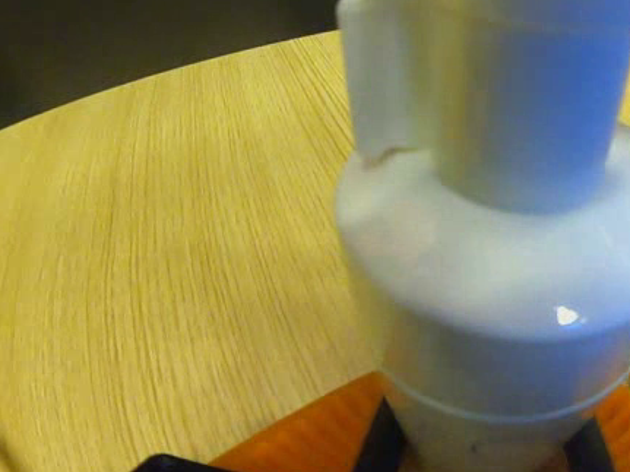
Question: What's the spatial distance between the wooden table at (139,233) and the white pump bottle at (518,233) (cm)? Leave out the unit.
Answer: 21.0

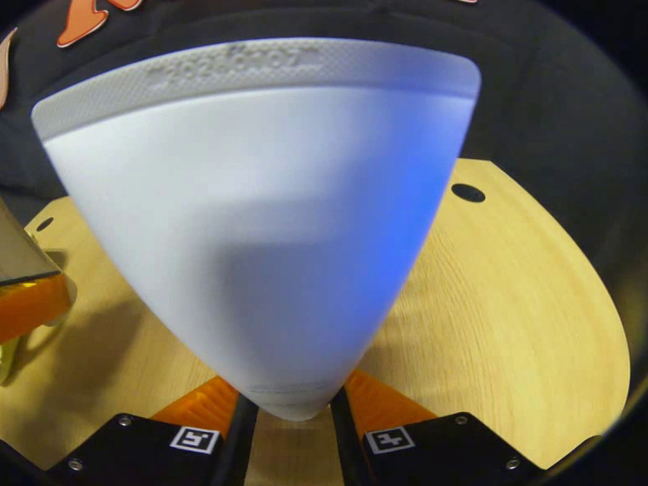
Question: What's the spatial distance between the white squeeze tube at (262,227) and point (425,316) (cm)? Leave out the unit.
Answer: 20.7

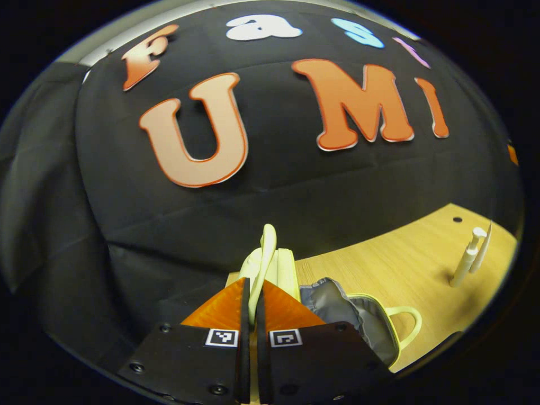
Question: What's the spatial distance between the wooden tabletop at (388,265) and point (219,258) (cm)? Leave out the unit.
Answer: 54.9

